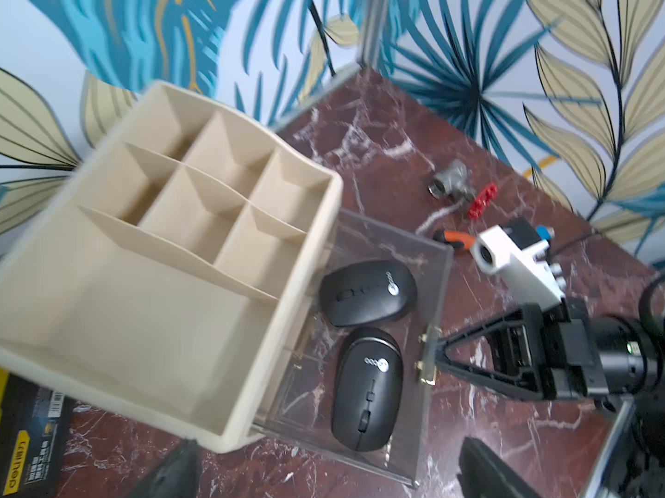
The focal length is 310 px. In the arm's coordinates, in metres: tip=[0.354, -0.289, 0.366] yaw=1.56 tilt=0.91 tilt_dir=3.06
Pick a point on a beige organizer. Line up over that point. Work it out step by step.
Beige organizer: at (153, 308)
Where the gripper would land: (305, 436)
Gap right in the image ~ -0.118 m
Gap up in the image ~ 0.084 m
Image right, in the arm's axes = (cos(yaw), sin(yaw)) = (cos(1.56), sin(1.56)) = (0.011, 1.000)
Image up, in the arm's axes = (-sin(yaw), cos(yaw)) = (-1.000, 0.011)
Move = gap right * image right + gap up * image up = -0.118 * (0.011, 1.000) + 0.084 * (-1.000, 0.011) = (-0.085, -0.117) m
Goal = tip + move = (0.354, -0.289) + (-0.085, -0.117) = (0.269, -0.406) m
Length of the move = sqrt((-0.085)**2 + (-0.117)**2) = 0.145 m
Lined up already (within 0.02 m)? 0.145 >= 0.02, so no
